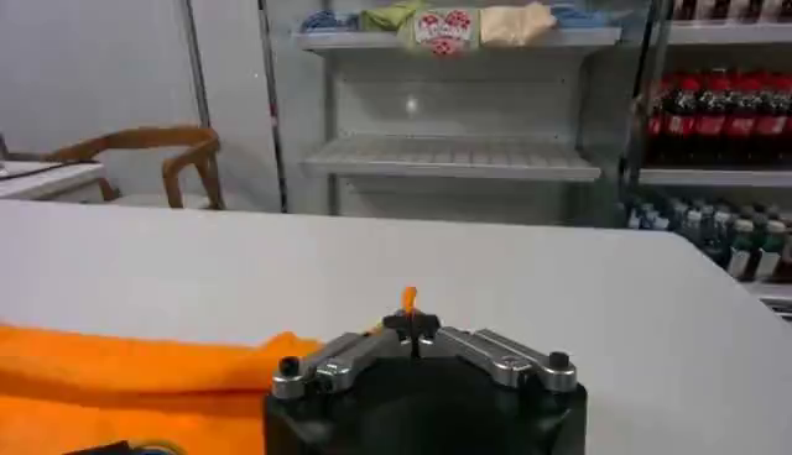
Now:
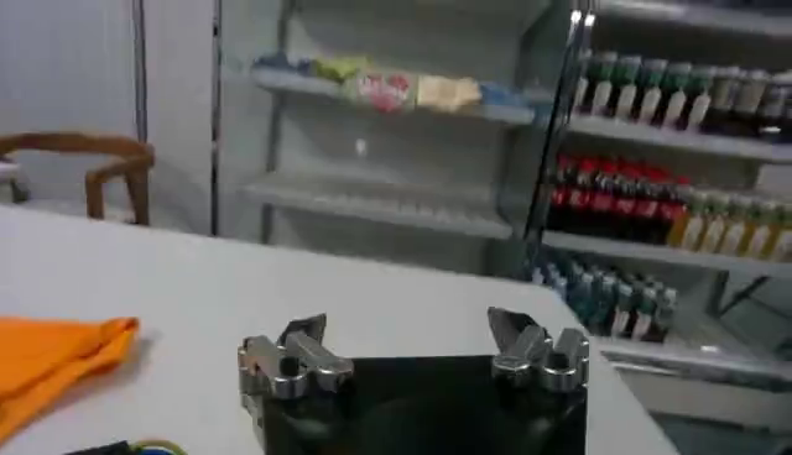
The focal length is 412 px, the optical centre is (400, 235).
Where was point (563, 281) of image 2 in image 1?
[664, 222]
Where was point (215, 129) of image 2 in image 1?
[273, 104]
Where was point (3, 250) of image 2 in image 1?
[96, 248]
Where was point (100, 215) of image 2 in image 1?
[180, 205]
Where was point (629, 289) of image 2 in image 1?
[749, 225]
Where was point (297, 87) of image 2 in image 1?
[348, 44]
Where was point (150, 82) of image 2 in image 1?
[204, 66]
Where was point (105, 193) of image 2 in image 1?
[181, 183]
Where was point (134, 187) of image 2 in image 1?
[205, 173]
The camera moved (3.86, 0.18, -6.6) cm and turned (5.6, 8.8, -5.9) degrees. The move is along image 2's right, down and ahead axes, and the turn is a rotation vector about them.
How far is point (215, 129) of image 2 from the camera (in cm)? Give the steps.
Same point in image 1: (273, 104)
Lens distortion: small
Corrected for the turn = (273, 104) rotated by (-5.6, -8.8, 5.9) degrees = (217, 125)
Shift in y = 125 − 129 = -4 px, too small to triangulate
Estimated depth ≈ 115.6 cm
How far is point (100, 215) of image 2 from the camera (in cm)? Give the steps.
Same point in image 1: (180, 205)
Lens distortion: small
Corrected for the turn = (180, 205) rotated by (-5.6, -8.8, 5.9) degrees = (95, 216)
Shift in x = 95 − 100 = -5 px, too small to triangulate
Estimated depth ≈ 140.6 cm
